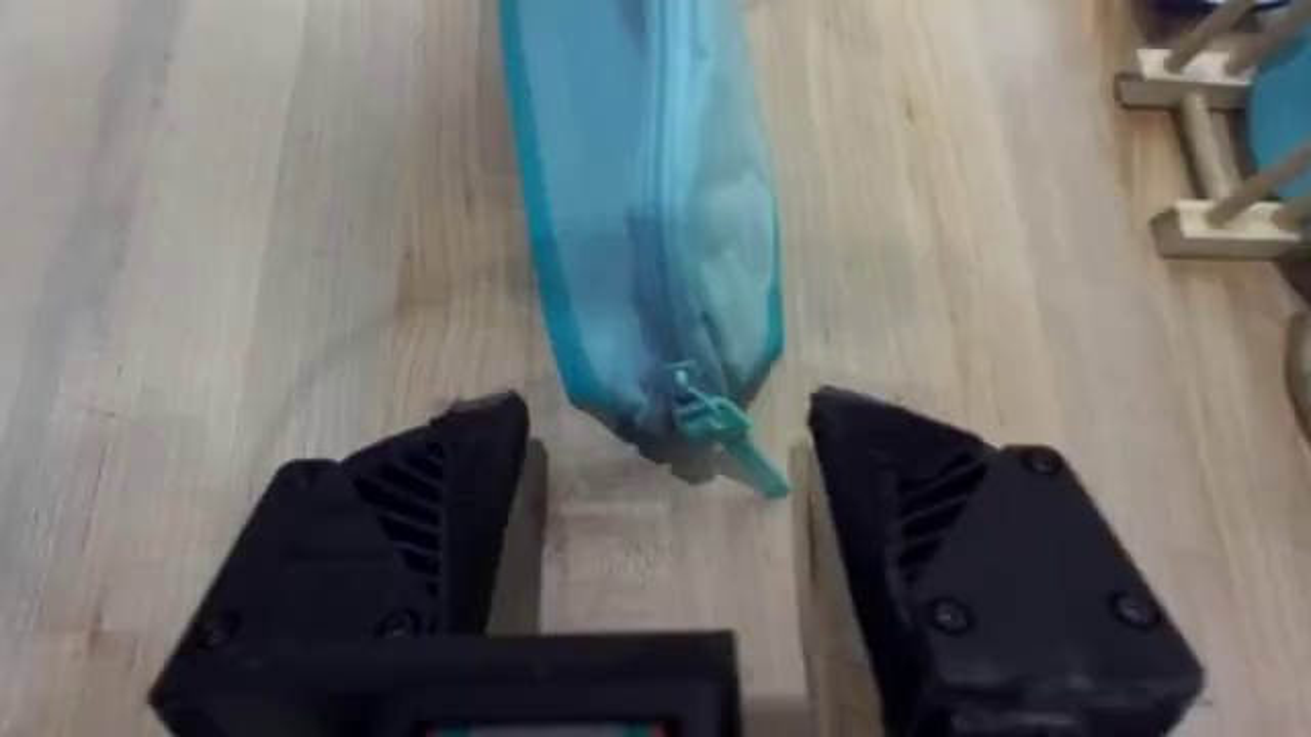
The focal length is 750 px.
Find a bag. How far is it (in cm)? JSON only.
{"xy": [636, 115], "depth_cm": 21.0}
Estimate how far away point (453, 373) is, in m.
0.248
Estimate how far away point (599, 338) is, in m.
0.220
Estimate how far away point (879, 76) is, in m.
0.303
